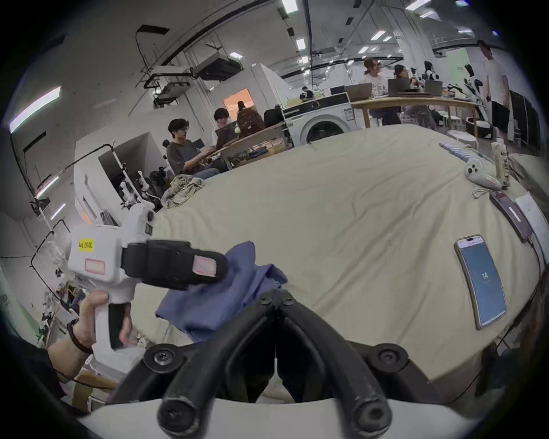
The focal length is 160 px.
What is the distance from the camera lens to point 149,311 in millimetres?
295

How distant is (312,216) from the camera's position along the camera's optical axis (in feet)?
1.180

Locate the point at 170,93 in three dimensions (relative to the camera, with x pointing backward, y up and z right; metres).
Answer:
(-3.661, 4.292, -3.529)

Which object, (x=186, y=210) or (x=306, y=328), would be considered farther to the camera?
(x=186, y=210)

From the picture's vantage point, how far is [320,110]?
111.3 cm

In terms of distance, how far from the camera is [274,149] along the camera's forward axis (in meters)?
1.956

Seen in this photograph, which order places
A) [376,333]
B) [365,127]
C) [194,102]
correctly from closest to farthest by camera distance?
1. [376,333]
2. [365,127]
3. [194,102]

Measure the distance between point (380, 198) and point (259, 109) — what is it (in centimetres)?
642.3

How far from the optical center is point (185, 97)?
173.39 inches

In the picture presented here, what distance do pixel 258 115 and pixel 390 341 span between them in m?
1.687

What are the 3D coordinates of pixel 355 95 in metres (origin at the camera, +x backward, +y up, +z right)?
(-1.206, 1.268, 0.831)

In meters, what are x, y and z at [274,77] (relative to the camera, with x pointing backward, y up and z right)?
(-5.110, 5.934, 0.003)

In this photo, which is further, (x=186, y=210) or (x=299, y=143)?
(x=299, y=143)

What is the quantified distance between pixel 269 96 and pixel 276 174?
19.789 ft

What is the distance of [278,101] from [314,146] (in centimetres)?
604.2

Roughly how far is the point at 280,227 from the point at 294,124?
1219mm

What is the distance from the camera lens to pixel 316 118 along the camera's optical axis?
116.6 centimetres

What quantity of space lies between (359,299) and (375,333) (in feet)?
0.175

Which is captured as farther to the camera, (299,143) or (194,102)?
(194,102)

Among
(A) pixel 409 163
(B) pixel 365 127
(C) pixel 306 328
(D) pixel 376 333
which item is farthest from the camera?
(B) pixel 365 127

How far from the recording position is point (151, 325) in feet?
0.833

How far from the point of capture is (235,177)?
0.908 m

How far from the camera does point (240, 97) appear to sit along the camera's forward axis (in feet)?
16.180
